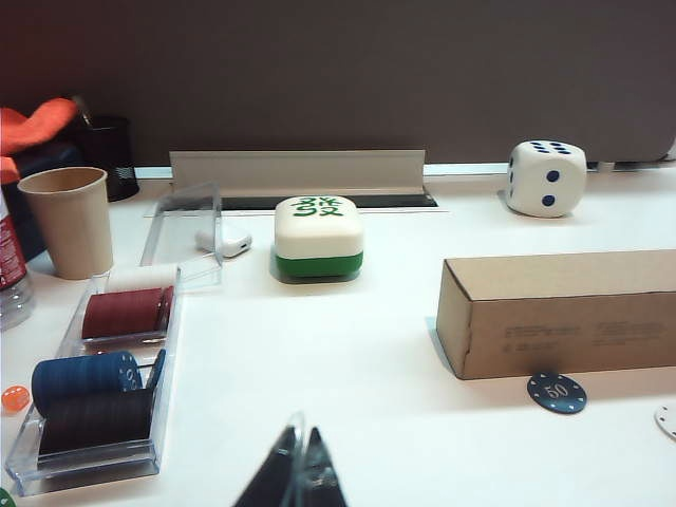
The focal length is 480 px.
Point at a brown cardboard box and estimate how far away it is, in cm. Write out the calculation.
Pixel: (571, 312)
Endpoints: (554, 254), (559, 372)
Size in pixels = sqrt((559 - 554)^2 + (372 - 254)^2) = 118 px
Physical size ≈ 8.9 cm
Distance from the camera = focal length * physical size / size in pixels = 480 * 8.9 / 118 = 36.2 cm
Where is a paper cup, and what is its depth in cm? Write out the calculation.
Pixel: (67, 198)
Endpoints: (61, 168), (69, 279)
Size in pixels = sqrt((69 - 61)^2 + (279 - 168)^2) = 111 px
Physical size ≈ 10.8 cm
Distance from the camera = focal length * physical size / size in pixels = 480 * 10.8 / 111 = 46.7 cm
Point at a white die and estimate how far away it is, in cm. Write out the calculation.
Pixel: (547, 169)
Endpoints: (543, 217), (549, 141)
Size in pixels = sqrt((549 - 543)^2 + (217 - 141)^2) = 76 px
Physical size ≈ 10.1 cm
Distance from the camera = focal length * physical size / size in pixels = 480 * 10.1 / 76 = 63.8 cm
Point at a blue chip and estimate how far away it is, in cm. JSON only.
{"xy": [555, 391], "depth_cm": 33.4}
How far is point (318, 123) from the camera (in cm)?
70.5
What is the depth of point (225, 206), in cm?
64.3
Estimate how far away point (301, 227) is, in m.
0.45
